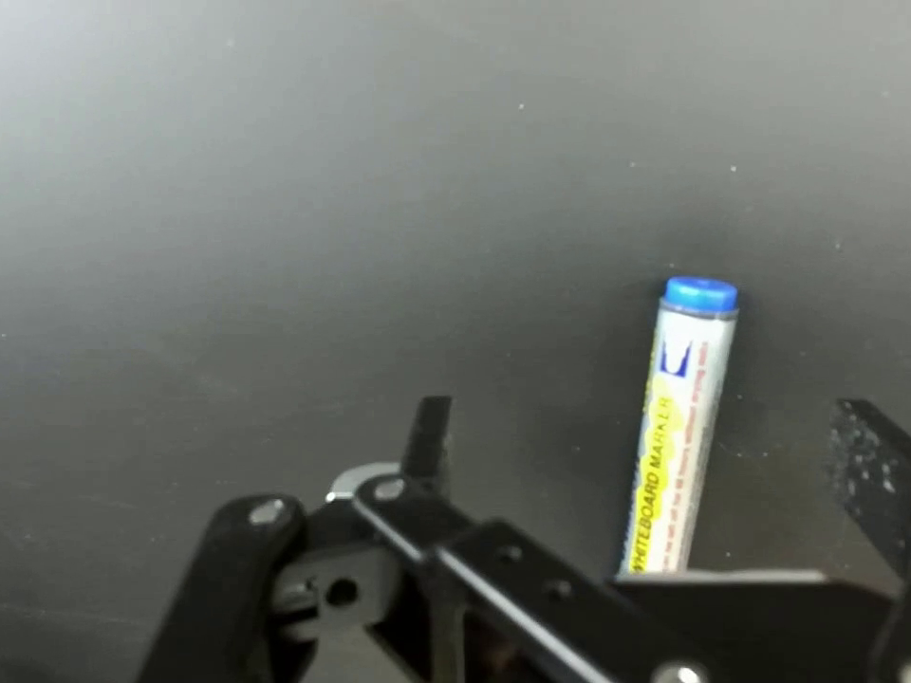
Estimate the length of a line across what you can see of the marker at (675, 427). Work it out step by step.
Actual size: about 1.8 cm
Endpoints: (642, 421), (712, 434)
Size in the image = sqrt((712 - 642)^2 + (434 - 421)^2) = 71 px
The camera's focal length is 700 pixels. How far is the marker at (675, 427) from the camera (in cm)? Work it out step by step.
Depth = focal length * actual size / size in the image = 700 * 1.8 / 71 = 17.7 cm
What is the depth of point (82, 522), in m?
0.21
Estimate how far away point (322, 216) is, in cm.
18.2
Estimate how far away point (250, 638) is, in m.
0.08
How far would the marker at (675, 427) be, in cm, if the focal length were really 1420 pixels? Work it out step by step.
Depth = focal length * actual size / size in the image = 1420 * 1.8 / 71 = 36.0 cm
